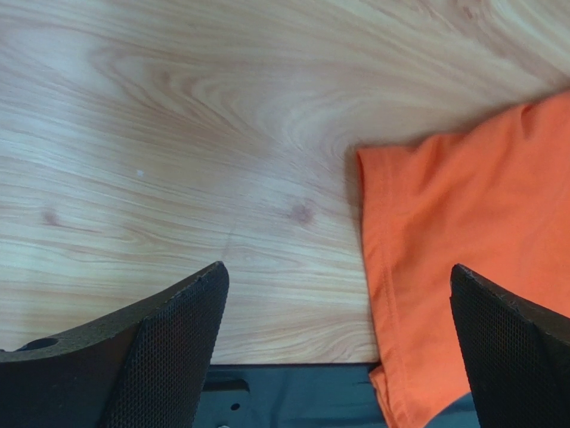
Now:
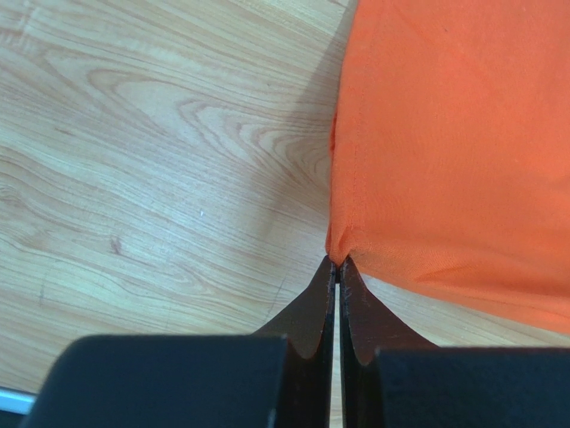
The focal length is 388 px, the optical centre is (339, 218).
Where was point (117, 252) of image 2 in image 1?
[53, 223]
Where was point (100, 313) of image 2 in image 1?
[49, 284]
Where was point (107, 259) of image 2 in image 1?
[43, 231]
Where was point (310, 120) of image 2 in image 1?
[244, 64]
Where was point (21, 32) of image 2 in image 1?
out of view
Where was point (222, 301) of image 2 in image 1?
[176, 254]
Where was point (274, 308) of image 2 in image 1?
[227, 253]
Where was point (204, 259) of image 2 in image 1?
[151, 218]
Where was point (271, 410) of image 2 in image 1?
on the gripper
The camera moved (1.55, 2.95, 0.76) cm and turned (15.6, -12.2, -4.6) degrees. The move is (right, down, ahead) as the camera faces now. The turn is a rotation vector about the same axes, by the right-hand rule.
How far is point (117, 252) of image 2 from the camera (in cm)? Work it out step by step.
Match in image 1: (53, 223)
Lens distortion: small
Corrected for the turn = (53, 223) rotated by (-15.6, 12.2, 4.6) degrees = (155, 306)
Disparity in y = 306 − 252 = 54 px
Pixels from centre = 306 − 218 = 88 px
Depth = (focal length × move down − pixels from centre × move ahead) ÷ disparity = (388 × 2.95 − 88 × 0.76) ÷ 54 = (1144.6 − 66.88) ÷ 54 = 1077.72 ÷ 54 = 20.0 cm
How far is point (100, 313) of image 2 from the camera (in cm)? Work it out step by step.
Match in image 1: (49, 284)
Lens distortion: small
Corrected for the turn = (49, 284) rotated by (-15.6, 12.2, 4.6) degrees = (138, 365)
Disparity in y = 365 − 313 = 52 px
Pixels from centre = 365 − 218 = 147 px
Depth = (focal length × move down − pixels from centre × move ahead) ÷ disparity = (388 × 2.95 − 147 × 0.76) ÷ 52 = (1144.6 − 111.72) ÷ 52 = 1032.88 ÷ 52 = 19.9 cm
